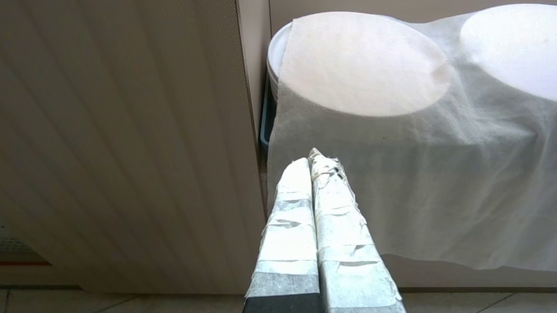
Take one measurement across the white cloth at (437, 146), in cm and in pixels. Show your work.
Physical size ≈ 38.5 cm
Opposite edges: (437, 21), (437, 259)
Size in pixels = 259 − 21 = 238 px
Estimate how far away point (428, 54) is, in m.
0.437
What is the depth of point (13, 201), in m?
0.446
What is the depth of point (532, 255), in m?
0.537
